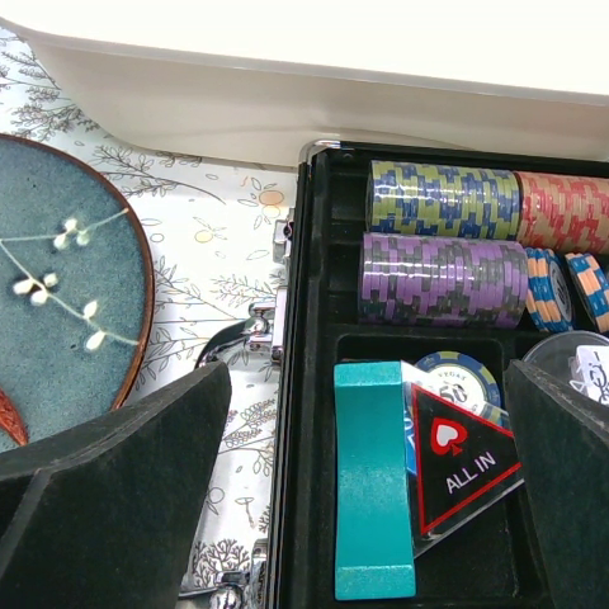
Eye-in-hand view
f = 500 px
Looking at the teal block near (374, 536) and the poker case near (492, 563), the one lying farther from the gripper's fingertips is the poker case.
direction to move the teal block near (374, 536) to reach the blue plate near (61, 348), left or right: left
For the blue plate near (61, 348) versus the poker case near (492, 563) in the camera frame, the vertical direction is up.
